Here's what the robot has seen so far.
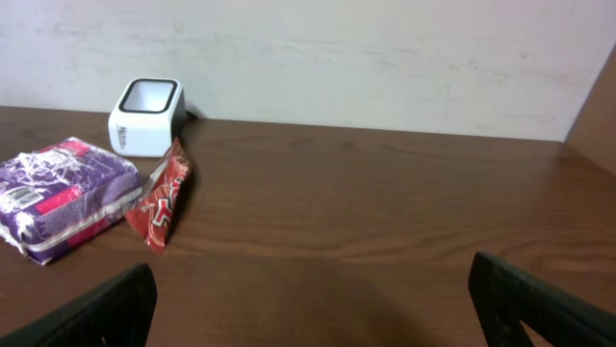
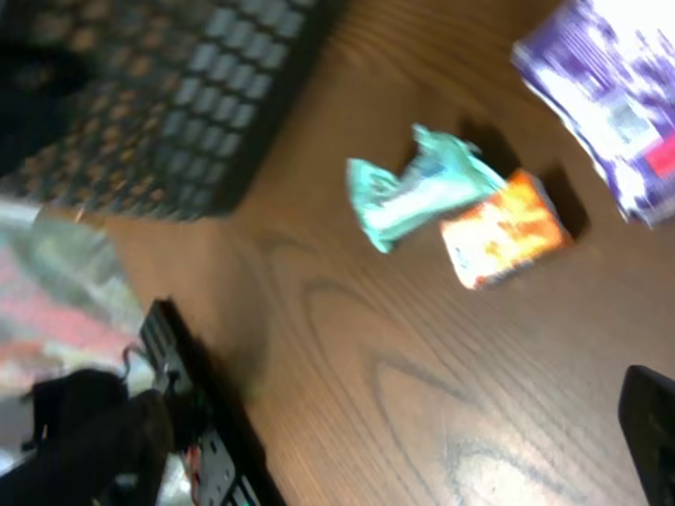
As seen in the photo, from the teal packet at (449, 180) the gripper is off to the left.
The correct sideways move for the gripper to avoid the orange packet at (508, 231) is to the left.
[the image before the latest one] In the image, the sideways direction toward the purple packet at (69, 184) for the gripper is left.
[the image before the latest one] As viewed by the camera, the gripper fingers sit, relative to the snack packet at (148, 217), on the right.
